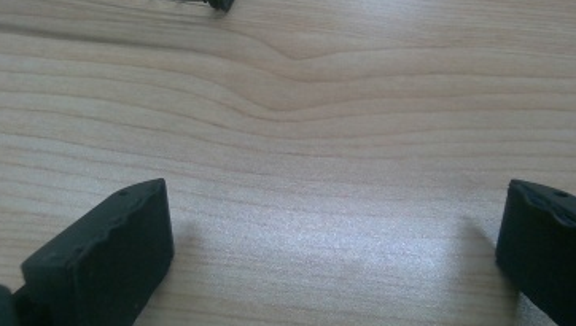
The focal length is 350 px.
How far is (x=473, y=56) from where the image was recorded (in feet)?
0.433

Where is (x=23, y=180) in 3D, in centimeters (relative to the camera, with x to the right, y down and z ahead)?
(-8.6, 0.6, 11.6)

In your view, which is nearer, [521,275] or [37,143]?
[521,275]

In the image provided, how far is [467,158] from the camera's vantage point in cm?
11.2

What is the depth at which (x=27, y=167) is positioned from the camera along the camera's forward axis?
118 mm

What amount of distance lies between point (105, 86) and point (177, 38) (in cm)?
3.3

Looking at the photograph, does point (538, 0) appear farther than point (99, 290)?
Yes

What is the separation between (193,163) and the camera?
11.6cm

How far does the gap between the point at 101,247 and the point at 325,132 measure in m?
0.078

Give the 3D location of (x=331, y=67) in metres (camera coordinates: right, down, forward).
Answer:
(0.017, -0.036, 0.132)

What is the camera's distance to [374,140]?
11.7cm

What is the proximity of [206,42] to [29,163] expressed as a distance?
0.075 meters

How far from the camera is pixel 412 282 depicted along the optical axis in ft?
0.314

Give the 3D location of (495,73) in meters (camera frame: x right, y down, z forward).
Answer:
(0.079, -0.034, 0.128)

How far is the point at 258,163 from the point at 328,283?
0.044 meters

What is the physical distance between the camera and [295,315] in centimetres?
9.3

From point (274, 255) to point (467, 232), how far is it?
5.8cm

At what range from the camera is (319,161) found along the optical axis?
4.49 inches

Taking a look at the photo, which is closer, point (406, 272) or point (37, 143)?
point (406, 272)

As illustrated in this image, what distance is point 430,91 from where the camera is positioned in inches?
4.93

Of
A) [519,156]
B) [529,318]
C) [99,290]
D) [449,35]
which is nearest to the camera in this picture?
[99,290]

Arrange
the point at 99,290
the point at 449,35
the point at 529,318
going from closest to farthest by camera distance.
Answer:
the point at 99,290 < the point at 529,318 < the point at 449,35

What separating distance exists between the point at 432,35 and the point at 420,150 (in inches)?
2.13
